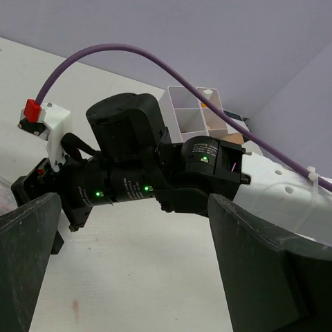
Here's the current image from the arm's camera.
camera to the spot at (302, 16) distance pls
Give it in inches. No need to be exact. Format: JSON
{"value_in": 31}
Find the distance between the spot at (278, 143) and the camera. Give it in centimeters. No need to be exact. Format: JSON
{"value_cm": 100}
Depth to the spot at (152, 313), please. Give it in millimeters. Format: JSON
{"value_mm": 409}
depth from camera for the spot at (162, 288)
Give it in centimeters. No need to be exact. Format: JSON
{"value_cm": 44}
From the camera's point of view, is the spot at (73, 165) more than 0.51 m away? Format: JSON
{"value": false}
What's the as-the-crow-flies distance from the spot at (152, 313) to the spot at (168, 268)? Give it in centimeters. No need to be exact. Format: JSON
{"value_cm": 8}
